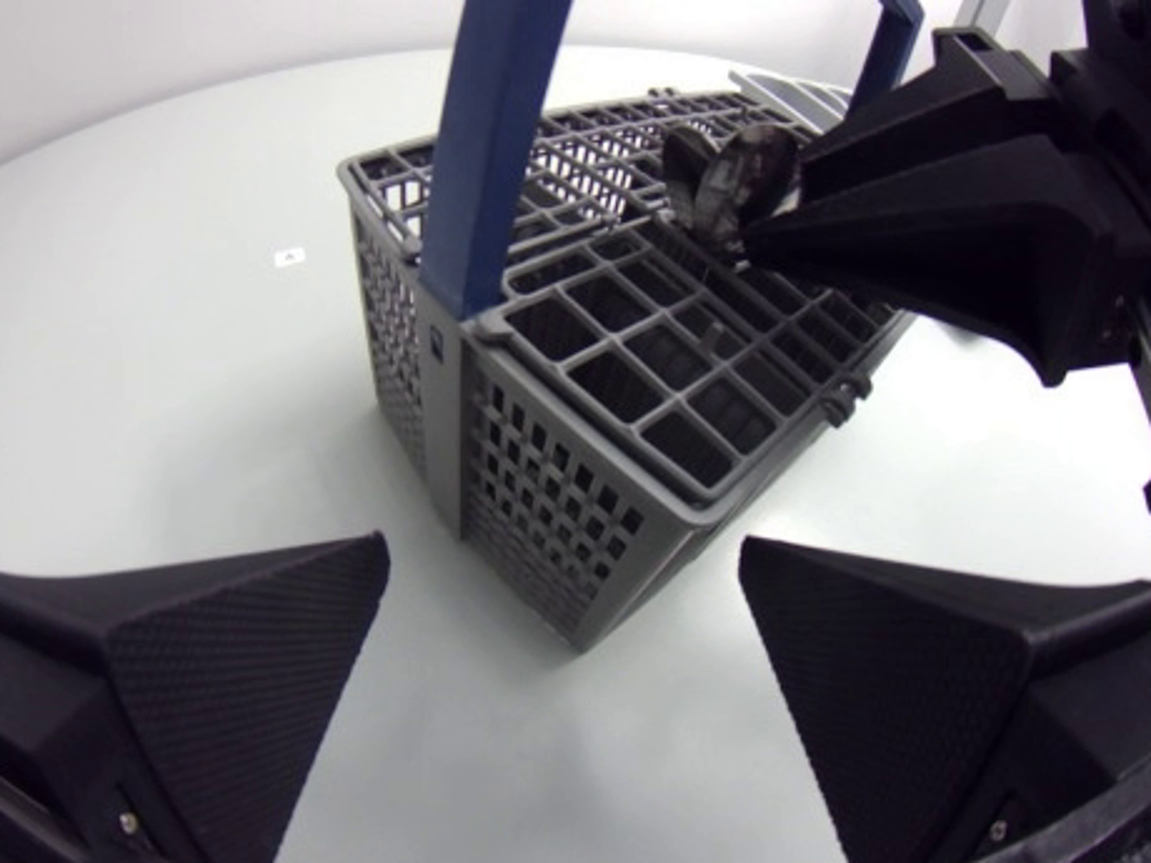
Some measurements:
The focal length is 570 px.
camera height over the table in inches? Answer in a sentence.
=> The camera is at 8.0 inches.
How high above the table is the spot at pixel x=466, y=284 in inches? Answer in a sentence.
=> It's 5.0 inches up.
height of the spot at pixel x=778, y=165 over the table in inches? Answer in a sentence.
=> It's 6.1 inches up.
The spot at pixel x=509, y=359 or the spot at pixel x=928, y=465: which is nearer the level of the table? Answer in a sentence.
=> It's the spot at pixel x=928, y=465.
